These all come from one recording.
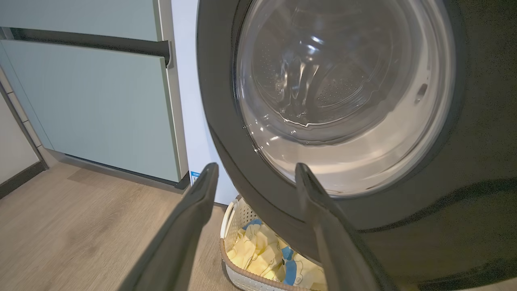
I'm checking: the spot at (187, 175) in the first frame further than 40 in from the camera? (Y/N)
N
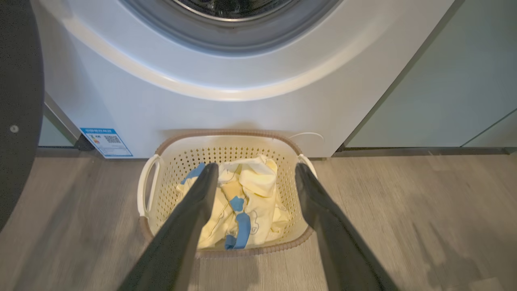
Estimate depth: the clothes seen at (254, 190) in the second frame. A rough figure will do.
Around 14 in
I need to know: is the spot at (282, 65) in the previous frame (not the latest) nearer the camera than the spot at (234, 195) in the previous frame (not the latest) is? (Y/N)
Y
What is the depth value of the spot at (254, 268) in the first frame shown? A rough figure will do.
Around 19 in
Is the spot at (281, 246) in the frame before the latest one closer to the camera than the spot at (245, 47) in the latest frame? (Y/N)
N
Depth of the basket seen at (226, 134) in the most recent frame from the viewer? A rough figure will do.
Around 17 in
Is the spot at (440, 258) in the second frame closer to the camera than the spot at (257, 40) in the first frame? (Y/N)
N
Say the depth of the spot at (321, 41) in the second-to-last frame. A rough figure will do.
Around 14 in
